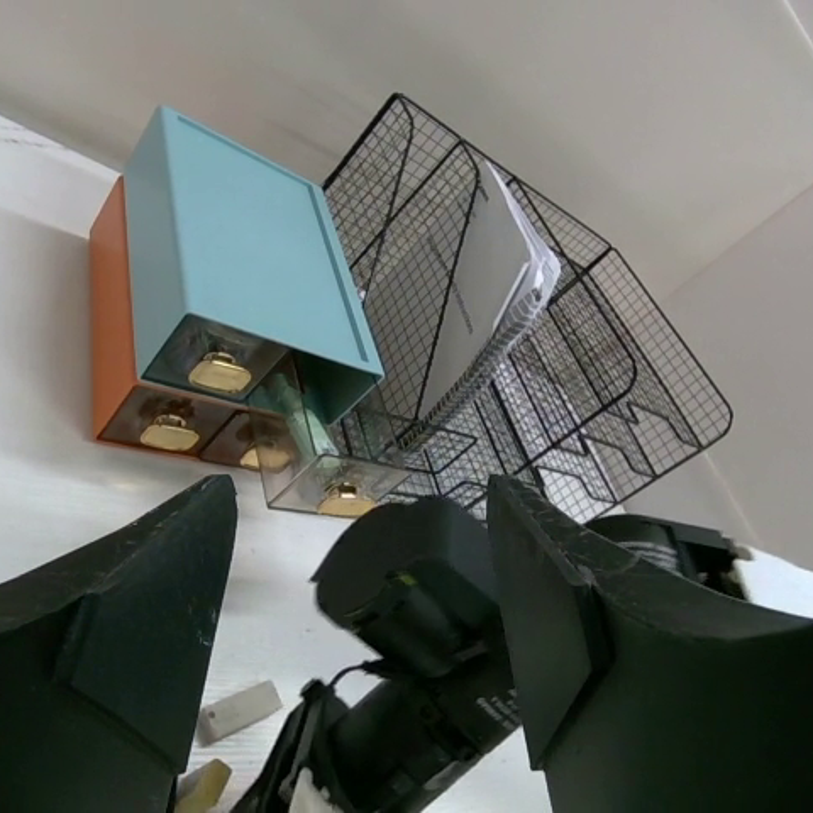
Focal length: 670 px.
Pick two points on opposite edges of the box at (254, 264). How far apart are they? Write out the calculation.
Physical size ~ 17.3 cm
Opposite edges: (131, 273), (344, 259)
Size in the image = sqrt((344 - 131)**2 + (273 - 259)**2) = 213 px
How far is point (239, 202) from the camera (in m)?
0.51
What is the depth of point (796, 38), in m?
0.74
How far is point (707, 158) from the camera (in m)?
0.85
